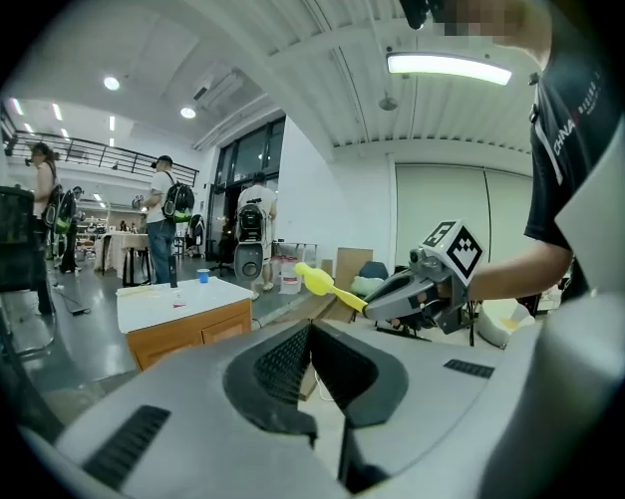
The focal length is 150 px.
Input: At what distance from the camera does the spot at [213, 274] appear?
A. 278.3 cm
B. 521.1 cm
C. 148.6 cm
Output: A. 278.3 cm
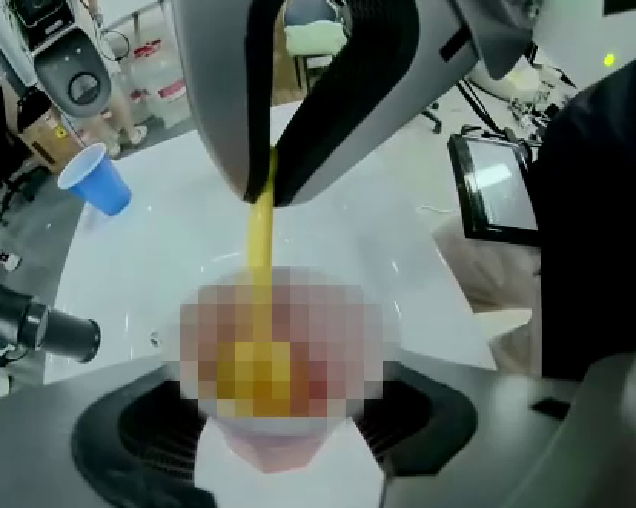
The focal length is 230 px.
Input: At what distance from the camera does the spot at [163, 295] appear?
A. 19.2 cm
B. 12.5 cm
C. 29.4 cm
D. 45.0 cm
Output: A. 19.2 cm
